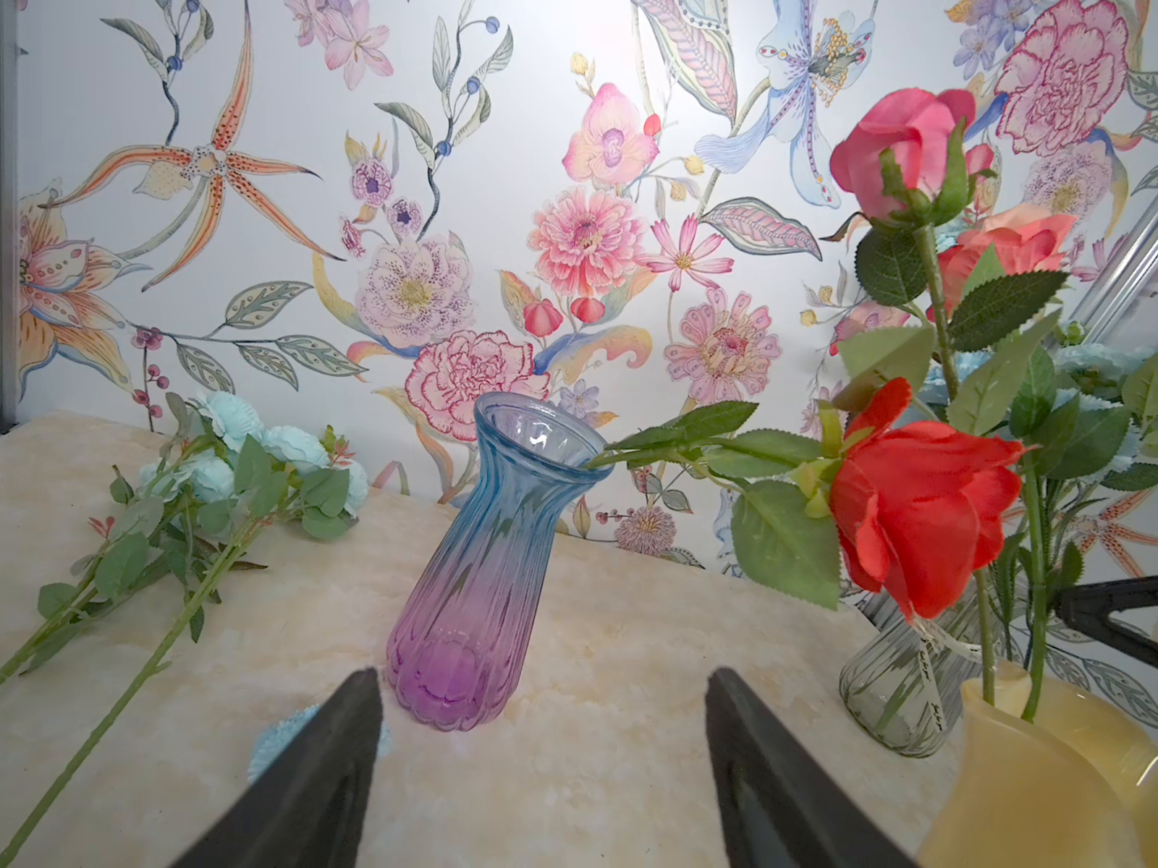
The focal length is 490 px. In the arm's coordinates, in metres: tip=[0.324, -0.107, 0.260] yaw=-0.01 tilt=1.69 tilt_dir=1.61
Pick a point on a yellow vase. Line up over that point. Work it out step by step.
Yellow vase: at (1070, 793)
Going straight down, the gripper lands: below the image
Error right in the image ~ 0.237 m
Error up in the image ~ 0.064 m
Image right, in the arm's axes = (cos(yaw), sin(yaw)) = (cos(-0.01), sin(-0.01)) = (1.000, -0.010)
Image up, in the arm's axes = (-sin(yaw), cos(yaw)) = (0.010, 1.000)
Move = error right * image right + error up * image up = 0.237 * (1.000, -0.010) + 0.064 * (0.010, 1.000) = (0.238, 0.062) m
Target = tip + move = (0.324, -0.107) + (0.238, 0.062) = (0.562, -0.045) m
Distance to move = sqrt(0.238**2 + 0.062**2) = 0.246 m
Lined up before the move (within 0.02 m)? 0.246 >= 0.02, so no
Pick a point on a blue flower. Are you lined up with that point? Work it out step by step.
Blue flower: at (230, 414)
Going straight down, the gripper lands: below the image
Error right in the image ~ -0.231 m
Error up in the image ~ 0.320 m
Image right, in the arm's axes = (cos(yaw), sin(yaw)) = (cos(-0.01), sin(-0.01)) = (1.000, -0.010)
Image up, in the arm's axes = (-sin(yaw), cos(yaw)) = (0.010, 1.000)
Move = error right * image right + error up * image up = -0.231 * (1.000, -0.010) + 0.320 * (0.010, 1.000) = (-0.228, 0.322) m
Target = tip + move = (0.324, -0.107) + (-0.228, 0.322) = (0.096, 0.215) m
Distance to move = sqrt((-0.228)**2 + 0.322**2) = 0.395 m
Lined up (within 0.02 m)? 0.395 >= 0.02, so no
